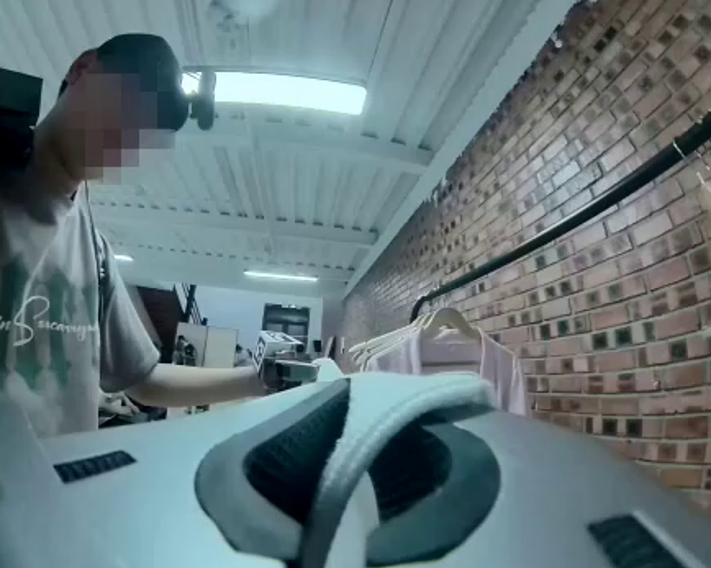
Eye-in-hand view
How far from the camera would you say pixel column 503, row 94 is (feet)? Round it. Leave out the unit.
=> 3
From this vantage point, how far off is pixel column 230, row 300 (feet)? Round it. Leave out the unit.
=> 20
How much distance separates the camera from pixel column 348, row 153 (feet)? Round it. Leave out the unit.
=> 5
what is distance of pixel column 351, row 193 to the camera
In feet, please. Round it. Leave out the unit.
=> 8
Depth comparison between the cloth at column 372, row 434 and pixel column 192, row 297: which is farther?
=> pixel column 192, row 297
